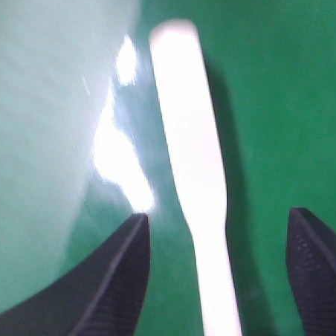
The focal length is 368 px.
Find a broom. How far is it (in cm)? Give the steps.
Position in the image: (189, 150)
Edge pixels: (174, 183), (224, 174)
Apparent size = √((224 - 174)² + (183 - 174)²) = 51 px
Real size ≈ 3.7 cm
Depth = focal length · real size / apparent size = 368 · 3.7 / 51 = 26.7 cm
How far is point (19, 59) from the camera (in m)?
0.339
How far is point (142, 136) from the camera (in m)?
0.326
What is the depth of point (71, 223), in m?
0.320
